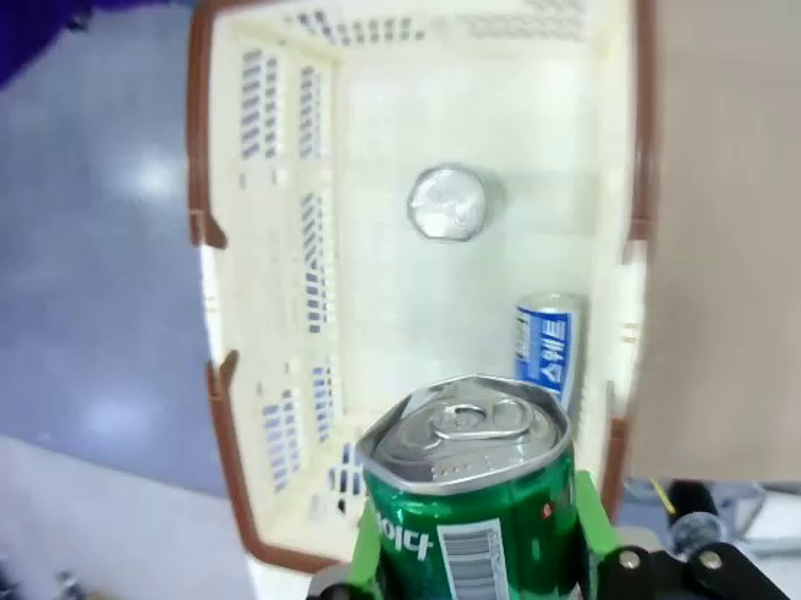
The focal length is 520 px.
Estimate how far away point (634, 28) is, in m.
0.203
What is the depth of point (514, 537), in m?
0.109
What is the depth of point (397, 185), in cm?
43.6
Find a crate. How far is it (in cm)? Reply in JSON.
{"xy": [325, 101], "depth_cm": 40.0}
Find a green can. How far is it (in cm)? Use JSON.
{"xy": [469, 462], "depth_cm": 10.9}
